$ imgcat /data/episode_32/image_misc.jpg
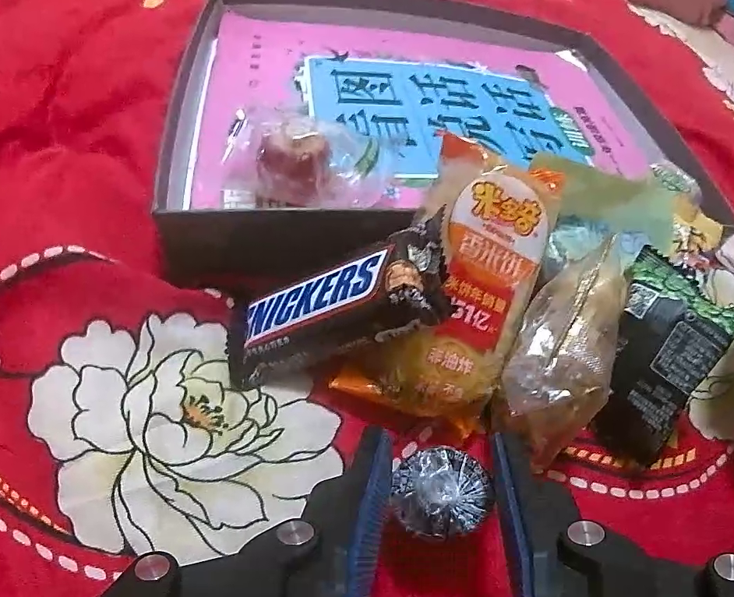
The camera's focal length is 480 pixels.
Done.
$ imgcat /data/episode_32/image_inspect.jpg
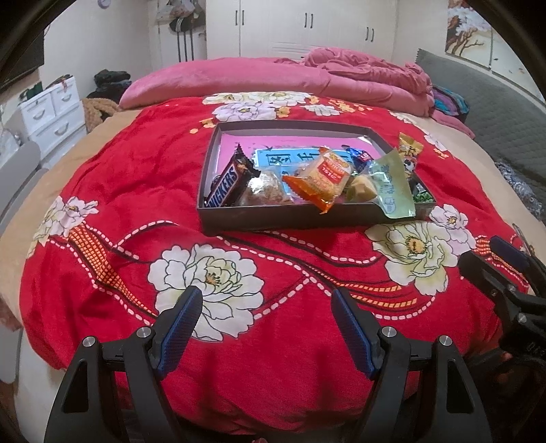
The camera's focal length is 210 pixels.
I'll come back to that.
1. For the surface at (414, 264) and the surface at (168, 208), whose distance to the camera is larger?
surface at (168, 208)
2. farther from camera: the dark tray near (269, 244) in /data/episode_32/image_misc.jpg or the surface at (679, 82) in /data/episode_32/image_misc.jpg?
surface at (679, 82) in /data/episode_32/image_misc.jpg
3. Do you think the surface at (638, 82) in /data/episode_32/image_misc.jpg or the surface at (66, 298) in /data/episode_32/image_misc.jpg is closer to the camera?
surface at (66, 298) in /data/episode_32/image_misc.jpg
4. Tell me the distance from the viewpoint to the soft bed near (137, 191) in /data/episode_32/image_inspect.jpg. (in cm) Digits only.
25.8
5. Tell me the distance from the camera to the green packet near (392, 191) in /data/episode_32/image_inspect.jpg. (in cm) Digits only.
19.6
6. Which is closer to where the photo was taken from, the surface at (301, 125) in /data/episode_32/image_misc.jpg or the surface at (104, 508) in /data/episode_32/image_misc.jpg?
surface at (104, 508) in /data/episode_32/image_misc.jpg
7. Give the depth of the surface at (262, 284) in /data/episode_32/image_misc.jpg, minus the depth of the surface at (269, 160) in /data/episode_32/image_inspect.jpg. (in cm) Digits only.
-12.8
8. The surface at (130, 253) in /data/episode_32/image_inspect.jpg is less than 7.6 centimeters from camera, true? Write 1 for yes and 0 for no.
0
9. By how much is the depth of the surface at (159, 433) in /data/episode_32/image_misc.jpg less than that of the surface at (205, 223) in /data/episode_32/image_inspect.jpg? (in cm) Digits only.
7.1
